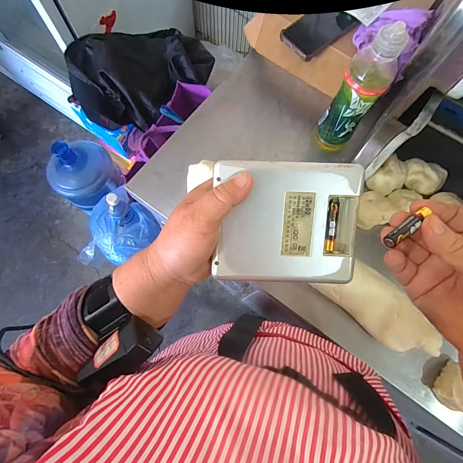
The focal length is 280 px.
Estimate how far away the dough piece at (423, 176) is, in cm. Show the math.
Opposite edges: (405, 176), (447, 176)
True size ≈ 7.9 cm
Size in pixels = 447 − 405 = 42 px
Depth = focal length × true size / size in pixels = 280 × 7.9 / 42 = 52.7 cm
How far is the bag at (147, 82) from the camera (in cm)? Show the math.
Opposite edges: (65, 62), (214, 62)
True size ≈ 41.9 cm
Size in pixels = 214 − 65 = 149 px
Depth = focal length × true size / size in pixels = 280 × 41.9 / 149 = 78.7 cm
